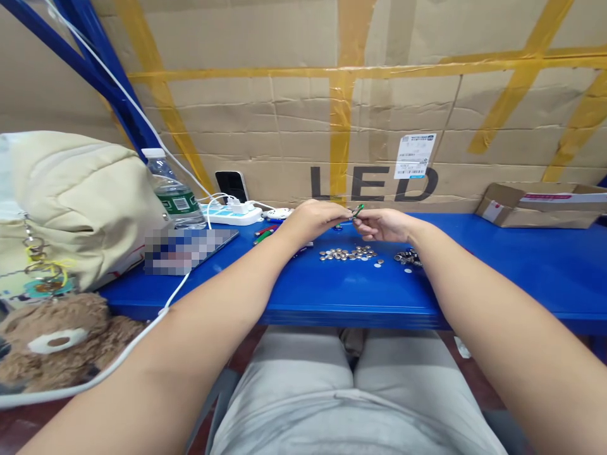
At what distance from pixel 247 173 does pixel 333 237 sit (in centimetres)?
33.0

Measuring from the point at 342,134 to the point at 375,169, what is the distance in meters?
0.134

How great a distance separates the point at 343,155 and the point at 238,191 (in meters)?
0.336

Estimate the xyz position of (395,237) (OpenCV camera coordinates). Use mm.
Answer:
(154, 21, 319)

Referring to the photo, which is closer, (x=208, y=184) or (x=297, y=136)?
(x=297, y=136)

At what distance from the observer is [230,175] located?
614 mm

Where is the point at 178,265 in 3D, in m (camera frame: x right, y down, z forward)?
(-0.216, 0.087, 0.373)

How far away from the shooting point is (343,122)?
0.431 m

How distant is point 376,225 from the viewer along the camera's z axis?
0.345m

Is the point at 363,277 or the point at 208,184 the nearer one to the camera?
the point at 363,277

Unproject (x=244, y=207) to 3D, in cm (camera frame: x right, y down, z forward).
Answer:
(-14.4, -6.7, 51.2)

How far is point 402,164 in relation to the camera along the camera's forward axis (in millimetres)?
471

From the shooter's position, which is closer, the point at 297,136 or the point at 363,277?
the point at 363,277

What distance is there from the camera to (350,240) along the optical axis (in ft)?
1.322

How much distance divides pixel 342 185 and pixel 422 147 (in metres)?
0.218

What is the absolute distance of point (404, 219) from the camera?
29.2cm

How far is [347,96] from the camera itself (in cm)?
40.1

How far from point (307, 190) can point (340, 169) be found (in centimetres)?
11.5

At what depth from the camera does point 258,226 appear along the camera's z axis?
530 millimetres

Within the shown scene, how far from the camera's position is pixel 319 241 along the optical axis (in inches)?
16.16

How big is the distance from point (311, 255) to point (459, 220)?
47.4cm
